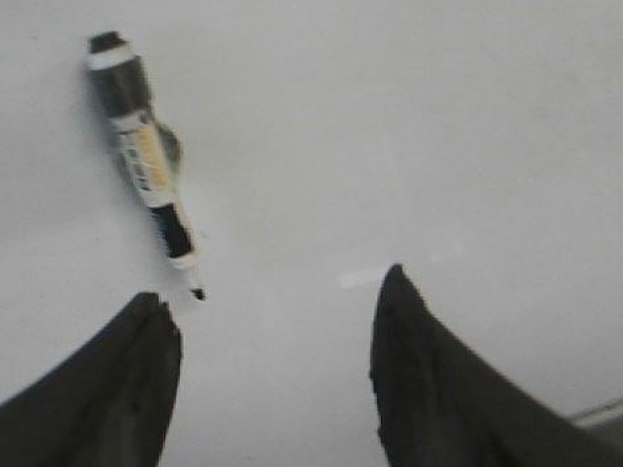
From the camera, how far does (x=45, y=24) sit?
267mm

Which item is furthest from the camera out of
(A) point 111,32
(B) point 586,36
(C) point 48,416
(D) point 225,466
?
(D) point 225,466

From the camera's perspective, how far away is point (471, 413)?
8.2cm

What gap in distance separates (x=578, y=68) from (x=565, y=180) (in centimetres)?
6.3

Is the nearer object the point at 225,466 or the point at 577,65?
the point at 577,65

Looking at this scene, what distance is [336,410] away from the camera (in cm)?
41.1

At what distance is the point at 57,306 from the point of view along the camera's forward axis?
1.081 ft

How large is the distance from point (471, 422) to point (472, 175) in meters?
0.286

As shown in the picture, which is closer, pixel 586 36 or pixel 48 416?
pixel 48 416

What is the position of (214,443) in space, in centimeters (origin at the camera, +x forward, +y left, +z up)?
(39.9, 5.8, -12.6)

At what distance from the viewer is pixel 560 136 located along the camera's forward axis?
355mm

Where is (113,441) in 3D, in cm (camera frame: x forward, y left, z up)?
(8.5, 2.6, -2.7)

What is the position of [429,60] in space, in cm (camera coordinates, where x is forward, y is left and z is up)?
(31.8, -5.8, 8.5)

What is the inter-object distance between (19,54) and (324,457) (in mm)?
301

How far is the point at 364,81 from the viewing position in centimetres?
31.5

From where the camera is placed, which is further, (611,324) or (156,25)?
(611,324)

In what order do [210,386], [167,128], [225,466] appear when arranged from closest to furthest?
1. [167,128]
2. [210,386]
3. [225,466]

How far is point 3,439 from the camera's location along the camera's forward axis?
2.81 inches

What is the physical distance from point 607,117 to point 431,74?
105 millimetres

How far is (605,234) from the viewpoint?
0.394 metres

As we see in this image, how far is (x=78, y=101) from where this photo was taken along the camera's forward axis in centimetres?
28.5

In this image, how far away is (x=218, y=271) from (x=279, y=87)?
10.3cm

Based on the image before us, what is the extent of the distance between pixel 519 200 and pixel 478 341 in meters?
0.096
